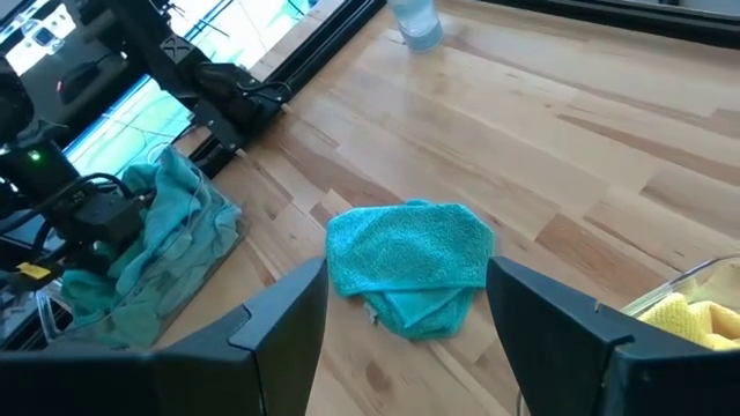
left/right shift for the yellow cloth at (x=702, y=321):
Right: 152 millimetres.
fingertips to the teal towel at (x=409, y=250):
274 millimetres.
Vertical TCP aim correction toward the yellow cloth (wrist cam):
Down.
the yellow cloth depth along approach from fingertips:
58 millimetres.
